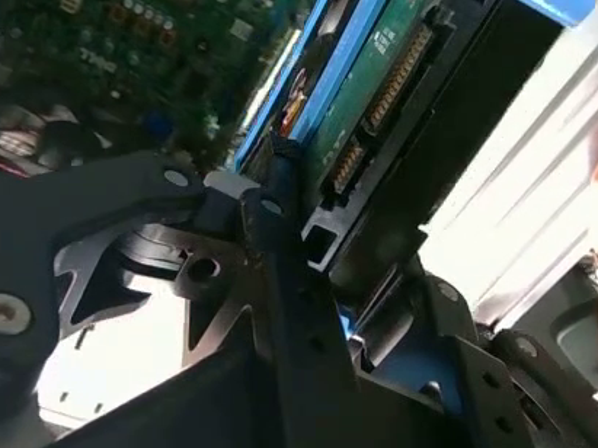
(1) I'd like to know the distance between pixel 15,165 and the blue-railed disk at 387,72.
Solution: 24.6 centimeters.
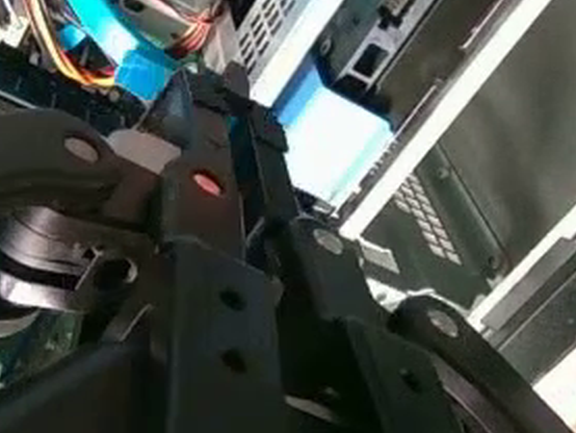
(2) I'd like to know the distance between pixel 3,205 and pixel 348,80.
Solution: 11.9 centimeters.
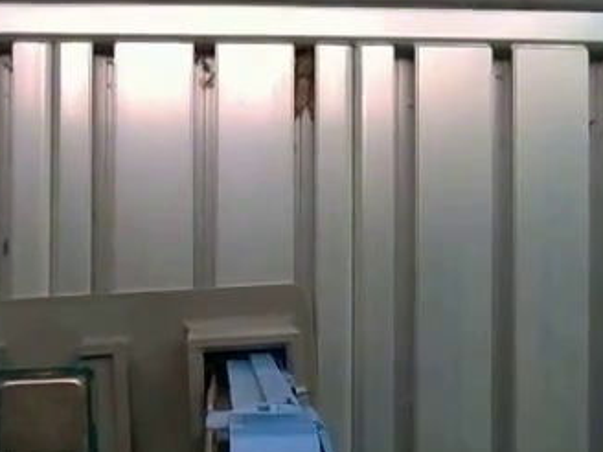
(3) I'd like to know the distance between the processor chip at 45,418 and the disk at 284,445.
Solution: 15.5 centimeters.
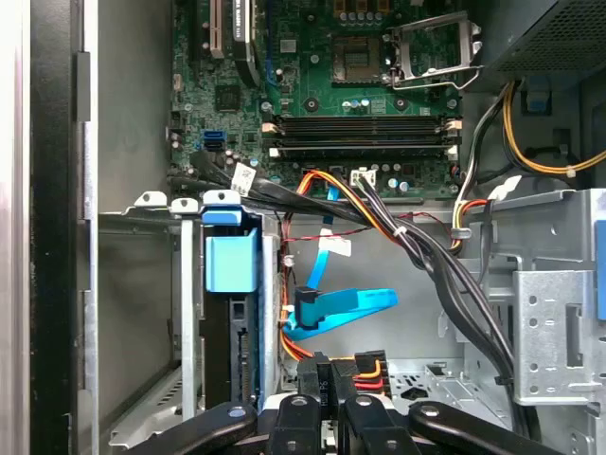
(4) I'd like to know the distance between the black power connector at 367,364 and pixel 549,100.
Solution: 29.0 centimeters.
